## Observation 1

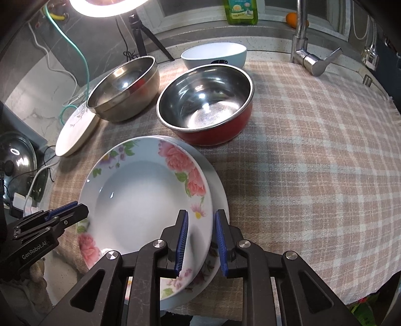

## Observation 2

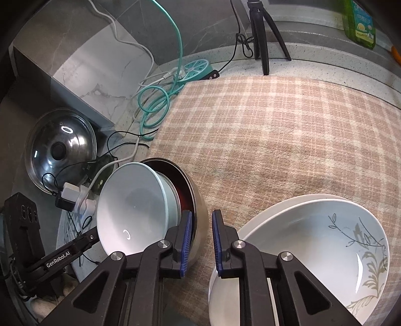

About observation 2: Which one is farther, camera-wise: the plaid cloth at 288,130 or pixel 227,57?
pixel 227,57
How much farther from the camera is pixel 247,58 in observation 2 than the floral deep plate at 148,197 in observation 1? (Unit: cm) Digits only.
16.9
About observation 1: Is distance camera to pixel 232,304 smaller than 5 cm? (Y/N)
N
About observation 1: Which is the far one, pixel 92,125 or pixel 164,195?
pixel 92,125
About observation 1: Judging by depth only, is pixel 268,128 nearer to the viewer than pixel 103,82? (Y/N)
Y
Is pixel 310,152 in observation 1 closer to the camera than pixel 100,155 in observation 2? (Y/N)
Y
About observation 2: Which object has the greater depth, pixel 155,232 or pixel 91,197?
pixel 91,197
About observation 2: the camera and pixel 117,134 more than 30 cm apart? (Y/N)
Y
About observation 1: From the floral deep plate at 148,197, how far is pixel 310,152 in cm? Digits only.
20.3
